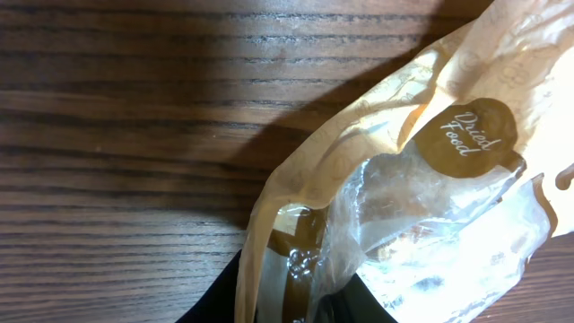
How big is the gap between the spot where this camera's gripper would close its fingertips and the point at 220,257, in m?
0.027

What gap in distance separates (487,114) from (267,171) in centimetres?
7.4

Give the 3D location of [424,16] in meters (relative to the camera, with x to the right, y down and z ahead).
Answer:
(0.043, -0.046, 0.091)

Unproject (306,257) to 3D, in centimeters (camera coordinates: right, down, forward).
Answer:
(0.5, 2.5, 7.5)

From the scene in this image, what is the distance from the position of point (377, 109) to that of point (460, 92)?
2.7cm

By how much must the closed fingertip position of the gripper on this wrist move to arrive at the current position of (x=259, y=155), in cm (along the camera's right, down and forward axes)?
(-0.9, -3.6, 0.1)

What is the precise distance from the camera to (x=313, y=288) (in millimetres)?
73

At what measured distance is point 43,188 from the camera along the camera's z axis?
0.083m

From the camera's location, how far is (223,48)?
8.1cm

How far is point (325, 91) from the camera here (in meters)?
0.093

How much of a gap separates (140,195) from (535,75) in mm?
129

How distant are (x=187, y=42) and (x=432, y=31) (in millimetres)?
76

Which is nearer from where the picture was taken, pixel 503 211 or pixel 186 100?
pixel 186 100

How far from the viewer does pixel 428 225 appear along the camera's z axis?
3.87 inches

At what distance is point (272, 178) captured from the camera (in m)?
0.089

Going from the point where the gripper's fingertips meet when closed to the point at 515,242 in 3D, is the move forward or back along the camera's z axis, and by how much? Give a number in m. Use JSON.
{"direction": "forward", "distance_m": 0.018}

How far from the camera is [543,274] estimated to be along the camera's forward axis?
16.9 centimetres

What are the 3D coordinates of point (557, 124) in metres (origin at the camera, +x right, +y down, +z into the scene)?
(0.091, -0.013, 0.097)

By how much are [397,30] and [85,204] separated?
110mm

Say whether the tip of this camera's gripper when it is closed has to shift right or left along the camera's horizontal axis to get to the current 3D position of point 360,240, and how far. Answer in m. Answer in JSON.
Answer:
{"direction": "right", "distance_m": 0.024}

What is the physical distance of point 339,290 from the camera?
0.224 feet

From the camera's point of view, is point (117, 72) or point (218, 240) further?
point (218, 240)

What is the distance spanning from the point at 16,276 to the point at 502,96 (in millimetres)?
164

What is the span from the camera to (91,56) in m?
0.074
